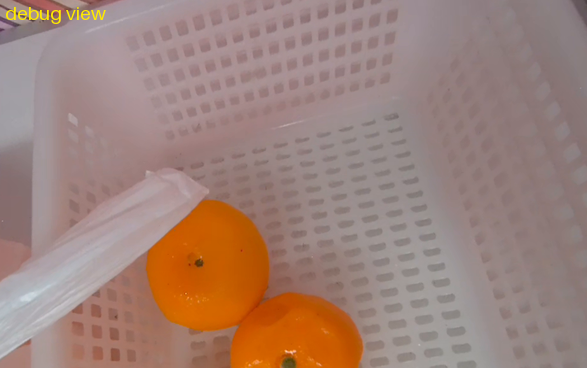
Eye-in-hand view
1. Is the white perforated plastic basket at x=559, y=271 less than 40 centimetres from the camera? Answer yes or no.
Yes.
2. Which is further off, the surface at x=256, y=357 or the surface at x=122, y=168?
The surface at x=122, y=168.
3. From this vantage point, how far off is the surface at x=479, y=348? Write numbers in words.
Twenty-seven centimetres.
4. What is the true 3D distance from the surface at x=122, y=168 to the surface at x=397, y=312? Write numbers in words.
Twenty centimetres.
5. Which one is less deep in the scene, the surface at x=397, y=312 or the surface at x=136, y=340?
The surface at x=136, y=340.
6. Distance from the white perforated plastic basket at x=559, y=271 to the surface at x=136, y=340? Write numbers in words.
Twenty-three centimetres.
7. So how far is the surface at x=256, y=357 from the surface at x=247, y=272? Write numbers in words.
Five centimetres.
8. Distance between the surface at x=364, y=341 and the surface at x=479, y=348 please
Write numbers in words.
Seven centimetres.
